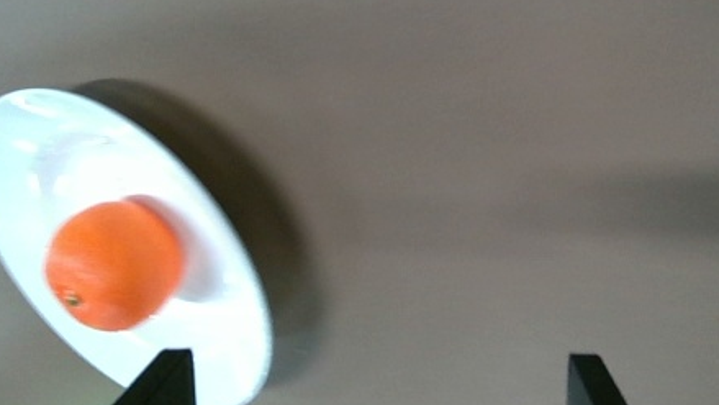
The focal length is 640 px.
1. Want to know: the small red-orange orange or the round white plate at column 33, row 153, nearer the gripper tips?
the small red-orange orange
